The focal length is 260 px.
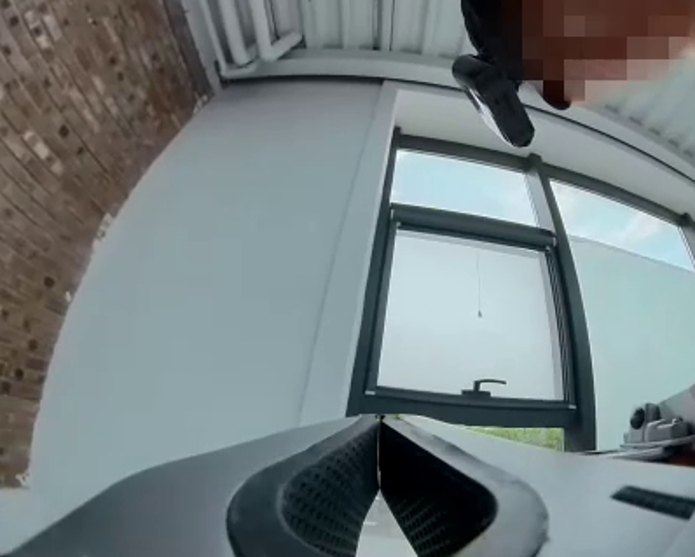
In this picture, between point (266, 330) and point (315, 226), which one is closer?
point (266, 330)

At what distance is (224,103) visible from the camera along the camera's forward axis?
1.360 metres

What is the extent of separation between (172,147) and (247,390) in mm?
1293

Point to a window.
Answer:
(472, 311)

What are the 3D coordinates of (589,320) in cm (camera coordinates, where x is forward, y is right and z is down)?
(94.2, 113.4, 19.4)

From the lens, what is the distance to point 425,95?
128.3cm

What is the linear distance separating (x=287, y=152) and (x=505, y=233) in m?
1.070

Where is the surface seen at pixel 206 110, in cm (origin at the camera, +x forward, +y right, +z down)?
(134.1, -84.6, -98.7)

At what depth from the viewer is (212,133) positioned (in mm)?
1205

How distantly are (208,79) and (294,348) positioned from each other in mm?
1728

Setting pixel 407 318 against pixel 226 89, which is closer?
pixel 407 318

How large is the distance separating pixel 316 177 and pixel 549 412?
1.284 metres

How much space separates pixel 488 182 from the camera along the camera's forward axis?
1.406 metres

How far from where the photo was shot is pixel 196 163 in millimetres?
1095

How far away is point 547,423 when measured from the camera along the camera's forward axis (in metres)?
0.762

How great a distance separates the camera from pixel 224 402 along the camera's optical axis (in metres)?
0.632

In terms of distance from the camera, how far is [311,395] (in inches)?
24.68

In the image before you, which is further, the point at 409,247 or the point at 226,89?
the point at 226,89
